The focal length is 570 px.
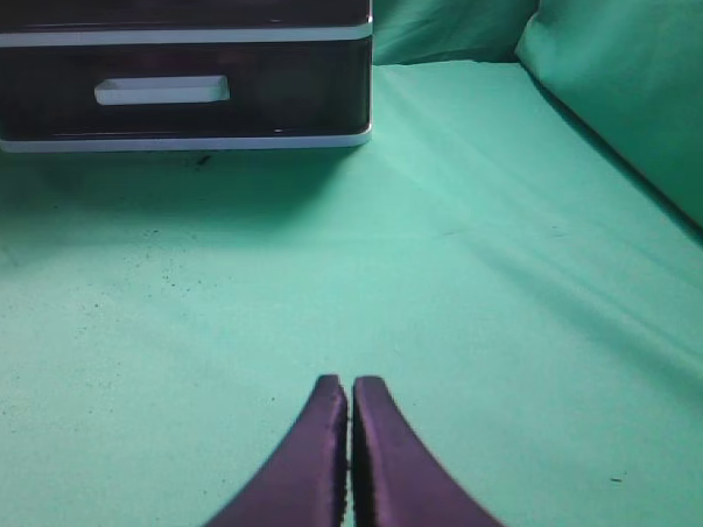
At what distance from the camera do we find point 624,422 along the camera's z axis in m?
0.279

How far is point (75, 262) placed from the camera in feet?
1.266

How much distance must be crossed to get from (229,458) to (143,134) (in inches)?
12.49

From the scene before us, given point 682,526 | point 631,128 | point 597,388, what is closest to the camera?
point 682,526

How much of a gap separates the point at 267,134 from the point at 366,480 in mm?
427

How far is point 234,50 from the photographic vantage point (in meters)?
0.441

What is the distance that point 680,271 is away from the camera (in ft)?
1.173

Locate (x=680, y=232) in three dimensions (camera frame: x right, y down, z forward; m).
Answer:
(0.220, -0.021, 0.386)

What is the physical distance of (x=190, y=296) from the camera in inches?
14.02

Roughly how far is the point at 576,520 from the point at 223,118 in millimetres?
385

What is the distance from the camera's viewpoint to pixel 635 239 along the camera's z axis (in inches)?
15.03

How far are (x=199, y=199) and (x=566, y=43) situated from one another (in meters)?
0.363

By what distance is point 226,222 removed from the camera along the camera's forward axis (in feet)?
1.364

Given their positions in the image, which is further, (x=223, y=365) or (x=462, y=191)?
(x=462, y=191)

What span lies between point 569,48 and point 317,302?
0.356 metres

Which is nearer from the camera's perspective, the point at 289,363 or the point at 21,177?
the point at 289,363

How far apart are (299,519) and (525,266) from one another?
0.321 metres

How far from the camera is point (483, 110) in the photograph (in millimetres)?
536

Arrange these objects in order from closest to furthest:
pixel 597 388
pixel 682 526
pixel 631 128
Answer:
pixel 682 526
pixel 597 388
pixel 631 128

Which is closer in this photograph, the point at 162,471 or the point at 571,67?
the point at 162,471

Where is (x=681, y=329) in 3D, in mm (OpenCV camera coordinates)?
(183, 36, 322)

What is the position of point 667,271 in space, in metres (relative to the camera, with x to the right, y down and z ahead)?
(0.196, 0.005, 0.358)

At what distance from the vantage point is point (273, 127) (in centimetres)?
48.4
